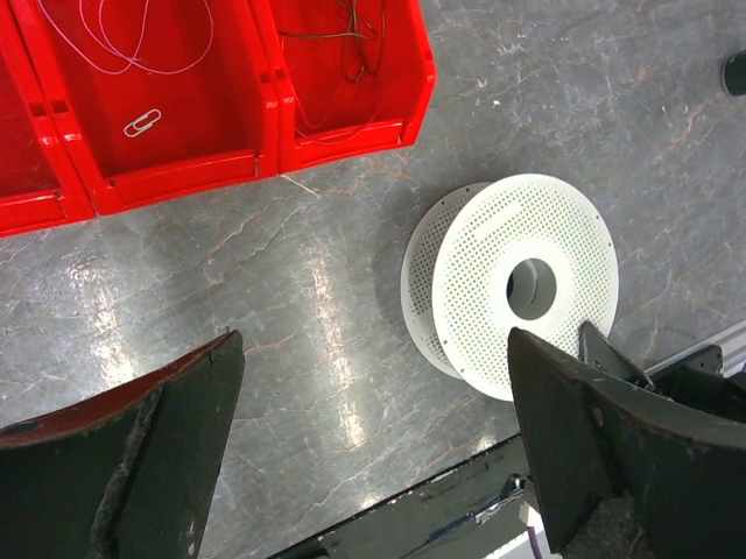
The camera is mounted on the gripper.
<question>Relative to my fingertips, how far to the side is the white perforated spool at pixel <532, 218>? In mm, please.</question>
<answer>135 millimetres right</answer>
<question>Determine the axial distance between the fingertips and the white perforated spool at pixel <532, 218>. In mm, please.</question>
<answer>214 millimetres</answer>
